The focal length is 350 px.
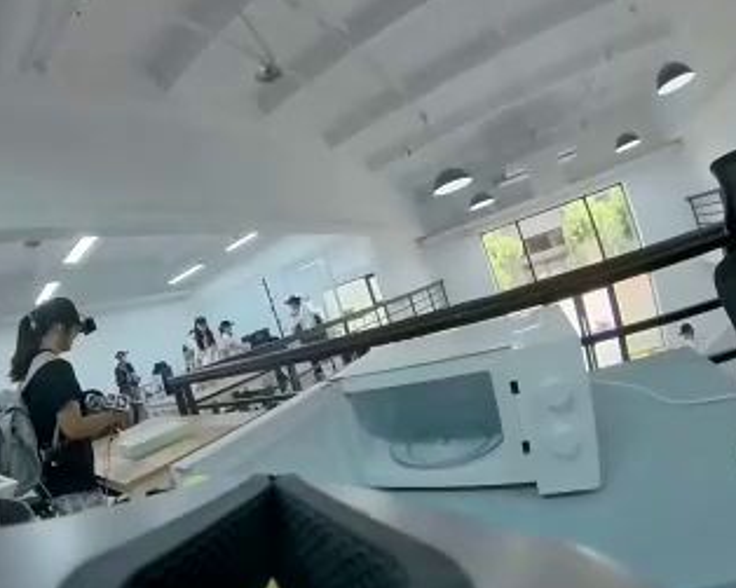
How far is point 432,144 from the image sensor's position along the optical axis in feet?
20.190

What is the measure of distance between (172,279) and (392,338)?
5.064 m

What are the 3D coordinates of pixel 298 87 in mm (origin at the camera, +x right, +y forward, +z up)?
(-703, 3740, 2396)

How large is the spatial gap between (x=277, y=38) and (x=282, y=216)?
1.928 meters

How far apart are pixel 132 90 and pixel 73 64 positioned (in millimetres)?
559

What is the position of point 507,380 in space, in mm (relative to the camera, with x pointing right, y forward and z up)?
(224, 561, -134)

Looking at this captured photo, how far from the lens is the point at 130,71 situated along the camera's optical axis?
2.406 m

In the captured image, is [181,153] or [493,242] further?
[493,242]

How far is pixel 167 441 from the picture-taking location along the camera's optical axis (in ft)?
4.799

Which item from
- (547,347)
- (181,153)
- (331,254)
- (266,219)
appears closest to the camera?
(547,347)

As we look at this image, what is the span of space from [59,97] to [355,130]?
400.0 centimetres

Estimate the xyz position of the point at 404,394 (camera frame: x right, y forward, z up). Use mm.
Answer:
(81, 751, -212)

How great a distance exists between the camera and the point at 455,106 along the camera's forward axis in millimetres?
5471

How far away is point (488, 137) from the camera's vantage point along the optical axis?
649.0 centimetres

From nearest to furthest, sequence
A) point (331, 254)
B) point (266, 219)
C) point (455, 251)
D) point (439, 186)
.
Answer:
point (266, 219) < point (439, 186) < point (331, 254) < point (455, 251)

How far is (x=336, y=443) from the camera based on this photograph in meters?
0.645

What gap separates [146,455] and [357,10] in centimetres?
419.2

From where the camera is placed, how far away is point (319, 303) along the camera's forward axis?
5560 mm

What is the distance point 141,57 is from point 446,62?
3.796 m

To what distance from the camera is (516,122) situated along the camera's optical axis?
246.28 inches

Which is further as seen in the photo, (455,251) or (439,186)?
(455,251)

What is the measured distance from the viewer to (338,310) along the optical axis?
556.8cm

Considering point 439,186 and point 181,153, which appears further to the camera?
point 439,186
